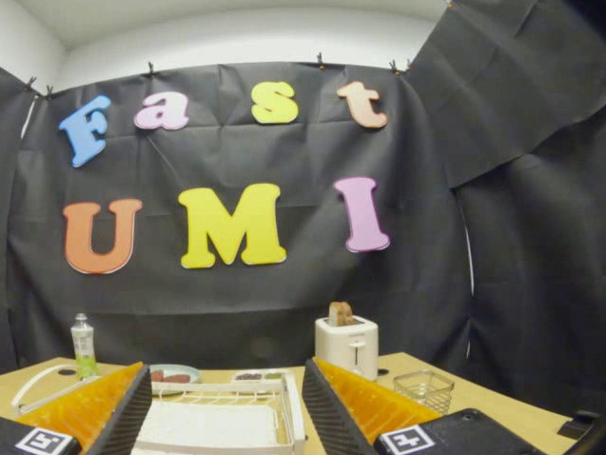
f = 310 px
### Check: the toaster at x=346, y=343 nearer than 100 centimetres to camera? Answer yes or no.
Yes.

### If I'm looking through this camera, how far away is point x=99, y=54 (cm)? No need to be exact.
132 centimetres.

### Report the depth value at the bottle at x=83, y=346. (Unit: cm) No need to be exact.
54 centimetres.

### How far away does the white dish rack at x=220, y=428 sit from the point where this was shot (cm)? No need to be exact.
38 centimetres.

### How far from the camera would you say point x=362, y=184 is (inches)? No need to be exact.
45 inches.

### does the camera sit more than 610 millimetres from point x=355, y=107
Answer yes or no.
Yes.

